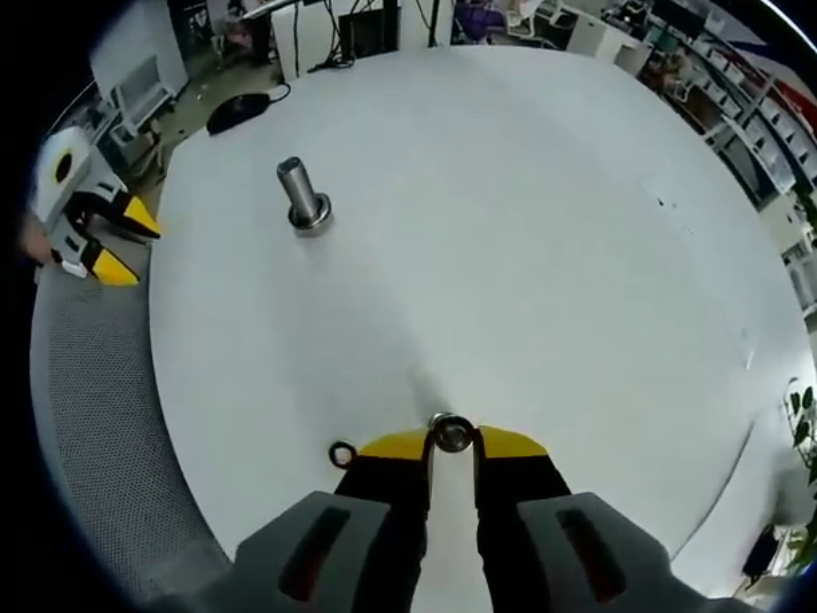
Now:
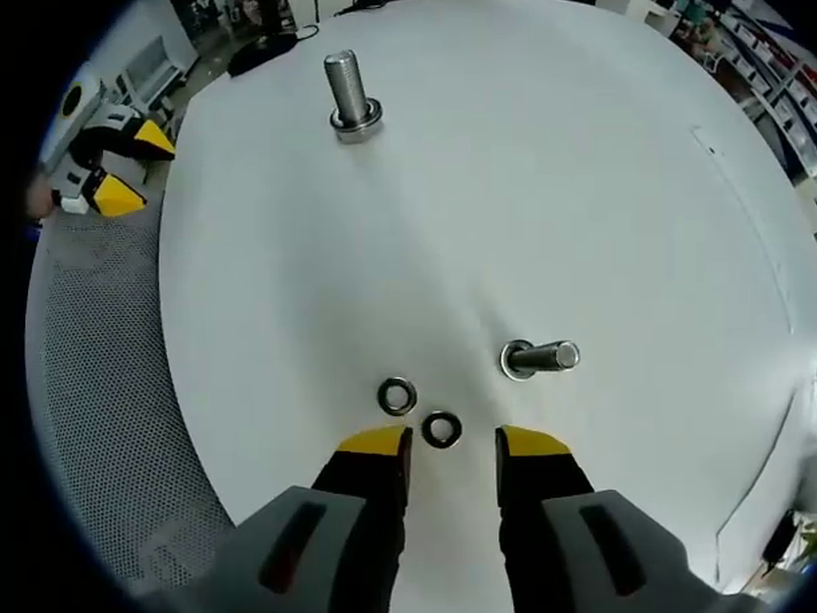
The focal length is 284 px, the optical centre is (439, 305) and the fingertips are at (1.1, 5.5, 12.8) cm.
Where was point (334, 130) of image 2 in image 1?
[292, 225]
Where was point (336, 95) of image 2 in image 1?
[290, 196]
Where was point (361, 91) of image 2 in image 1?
[311, 193]
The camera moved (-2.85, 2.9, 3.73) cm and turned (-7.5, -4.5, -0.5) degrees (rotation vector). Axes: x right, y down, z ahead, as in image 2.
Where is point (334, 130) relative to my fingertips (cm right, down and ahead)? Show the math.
Same point in image 1: (292, 225)
Lens distortion: too large to triangulate
Depth by eye ≈ 15.7 cm
Right of the camera ≈ -7.2 cm
Down from the camera ≈ -11.9 cm
From the fingertips = (right, down, depth) − fingertips = (-7.2, -11.9, 15.7) − (1.1, 5.5, 12.8) = (-8.3, -17.4, 2.9) cm
Between the fingers? no
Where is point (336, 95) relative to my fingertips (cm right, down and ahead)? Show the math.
Same point in image 1: (290, 196)
Lens distortion: too large to triangulate
Depth by eye ≈ 13.3 cm
Right of the camera ≈ -6.5 cm
Down from the camera ≈ -13.2 cm
From the fingertips = (right, down, depth) − fingertips = (-6.5, -13.2, 13.3) − (1.1, 5.5, 12.8) = (-7.6, -18.7, 0.5) cm
Between the fingers? no
